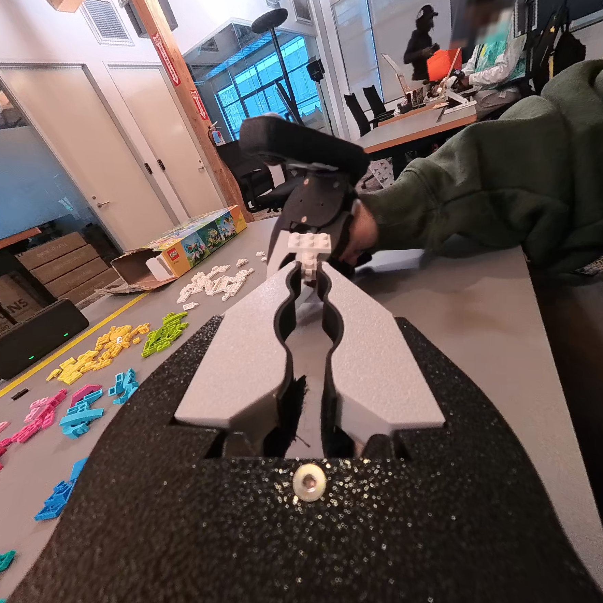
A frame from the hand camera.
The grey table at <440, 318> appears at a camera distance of 22 cm.
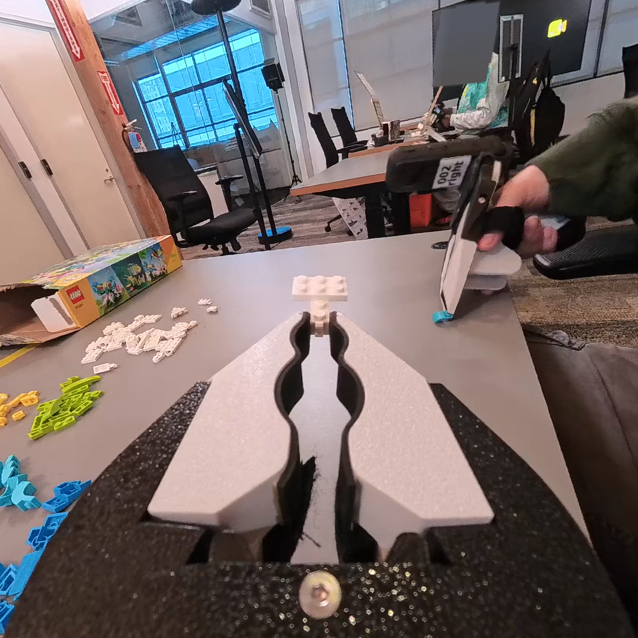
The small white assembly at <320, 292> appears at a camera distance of 15 cm.
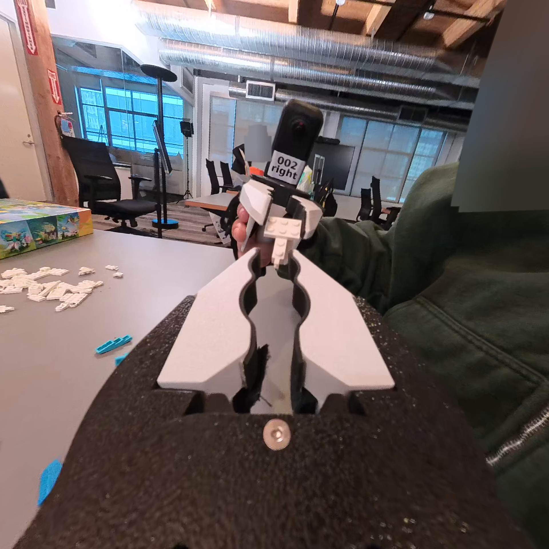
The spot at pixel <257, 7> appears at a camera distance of 377 cm.
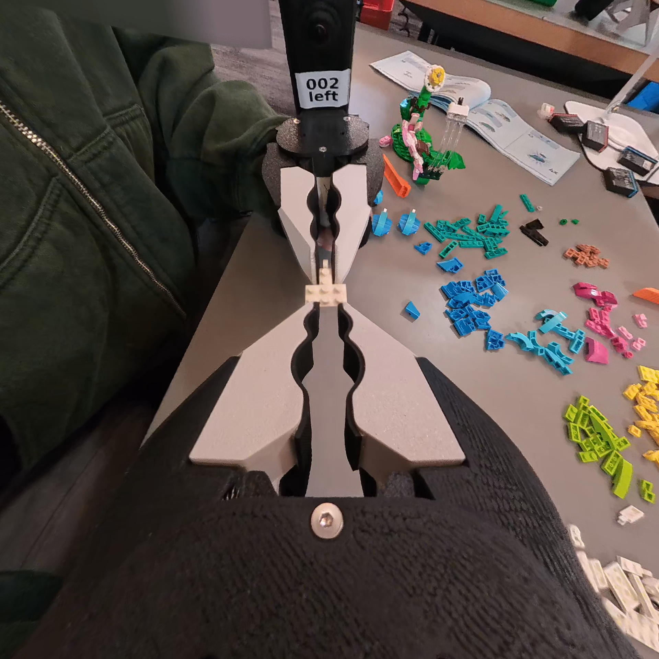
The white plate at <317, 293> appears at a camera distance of 16 cm.
